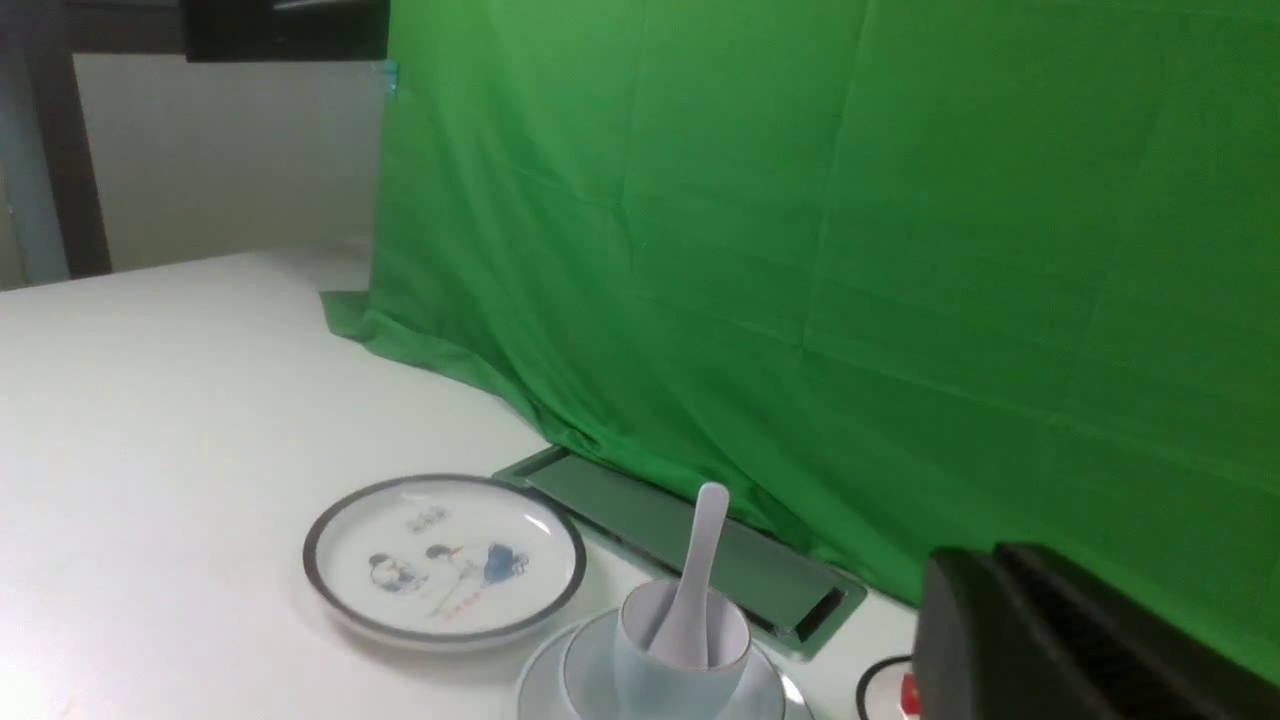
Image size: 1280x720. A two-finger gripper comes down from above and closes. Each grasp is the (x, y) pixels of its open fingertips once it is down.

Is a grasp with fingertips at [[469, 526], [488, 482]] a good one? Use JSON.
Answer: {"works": true}

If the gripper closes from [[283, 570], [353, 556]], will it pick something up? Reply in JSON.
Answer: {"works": true}

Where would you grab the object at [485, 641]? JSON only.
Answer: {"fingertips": [[391, 664], [472, 589]]}

